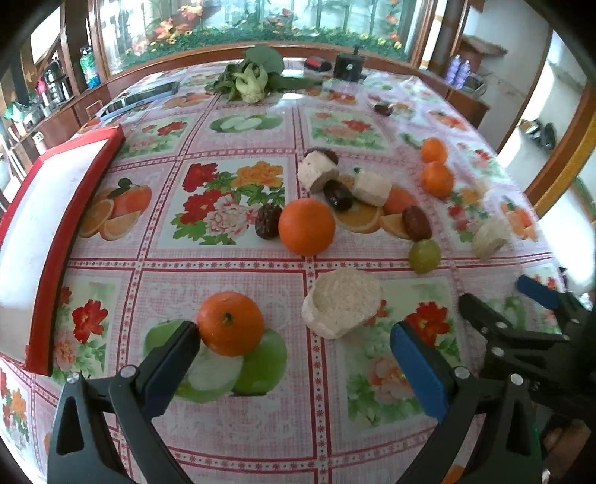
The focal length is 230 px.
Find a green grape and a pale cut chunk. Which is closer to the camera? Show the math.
Green grape: at (424, 256), depth ≈ 13.8 cm
Pale cut chunk: at (341, 307), depth ≈ 10.6 cm
Depths: 10.6 < 13.8
Closer: pale cut chunk
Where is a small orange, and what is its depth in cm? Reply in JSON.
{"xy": [230, 323], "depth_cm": 9.9}
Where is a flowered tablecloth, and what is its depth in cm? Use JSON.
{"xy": [238, 410], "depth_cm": 10.0}
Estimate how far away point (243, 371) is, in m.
0.111
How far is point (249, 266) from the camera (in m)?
0.143
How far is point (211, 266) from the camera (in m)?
0.141
